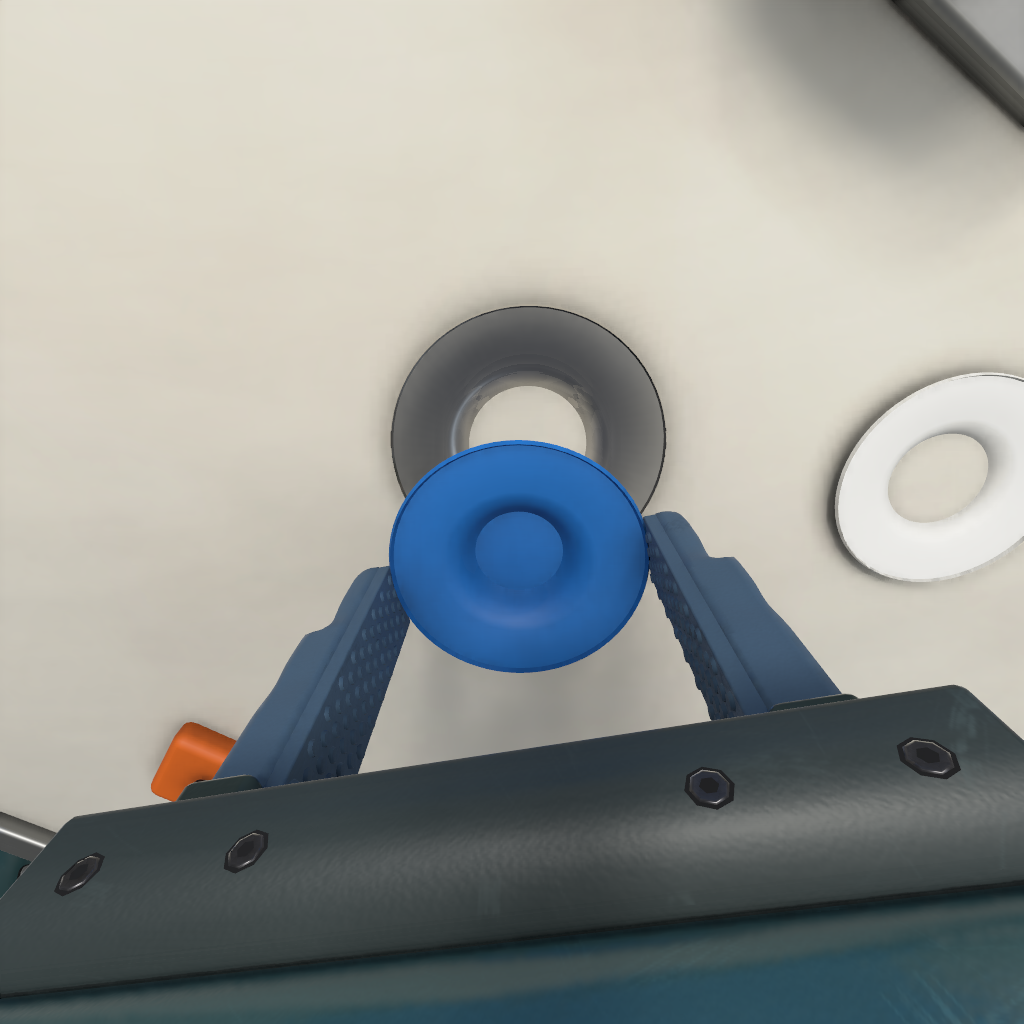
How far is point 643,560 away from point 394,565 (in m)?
0.069

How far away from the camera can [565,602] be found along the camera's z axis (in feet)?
0.504

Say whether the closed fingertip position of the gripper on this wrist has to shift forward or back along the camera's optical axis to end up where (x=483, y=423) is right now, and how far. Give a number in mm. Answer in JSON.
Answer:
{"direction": "forward", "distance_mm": 66}

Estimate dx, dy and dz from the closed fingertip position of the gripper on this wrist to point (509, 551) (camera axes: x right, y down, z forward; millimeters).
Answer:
(-3, -5, 4)

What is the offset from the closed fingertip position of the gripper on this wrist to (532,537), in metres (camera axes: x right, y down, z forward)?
(0.003, -0.009, 0.002)

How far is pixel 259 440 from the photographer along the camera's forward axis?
0.223 metres

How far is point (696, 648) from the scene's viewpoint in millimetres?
100

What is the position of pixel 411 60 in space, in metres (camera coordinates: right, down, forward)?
(-0.033, -0.146, 0.172)

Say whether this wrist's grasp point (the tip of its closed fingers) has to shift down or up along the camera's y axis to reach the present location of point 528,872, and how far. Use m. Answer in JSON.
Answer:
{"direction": "down", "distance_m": 0.017}

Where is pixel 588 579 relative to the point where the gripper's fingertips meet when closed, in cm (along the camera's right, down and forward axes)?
(1.9, 0.2, -0.2)

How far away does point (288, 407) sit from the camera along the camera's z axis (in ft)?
0.712

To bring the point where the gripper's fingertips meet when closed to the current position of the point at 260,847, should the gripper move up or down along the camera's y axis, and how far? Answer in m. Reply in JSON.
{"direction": "down", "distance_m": 0.020}

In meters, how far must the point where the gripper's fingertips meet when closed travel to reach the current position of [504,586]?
0.011

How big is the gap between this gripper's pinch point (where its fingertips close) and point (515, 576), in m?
0.007

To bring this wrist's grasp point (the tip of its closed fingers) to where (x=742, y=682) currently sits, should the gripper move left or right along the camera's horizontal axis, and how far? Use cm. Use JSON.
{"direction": "right", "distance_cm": 3.3}

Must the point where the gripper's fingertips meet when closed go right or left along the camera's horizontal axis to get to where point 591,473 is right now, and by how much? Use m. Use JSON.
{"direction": "right", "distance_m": 0.018}

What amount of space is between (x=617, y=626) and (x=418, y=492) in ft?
0.225

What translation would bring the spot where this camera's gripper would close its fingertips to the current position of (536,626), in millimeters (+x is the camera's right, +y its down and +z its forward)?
(5, 17, 4)

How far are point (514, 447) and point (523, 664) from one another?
0.068 metres

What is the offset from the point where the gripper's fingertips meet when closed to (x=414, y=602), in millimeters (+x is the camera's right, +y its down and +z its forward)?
(-31, 9, 1)
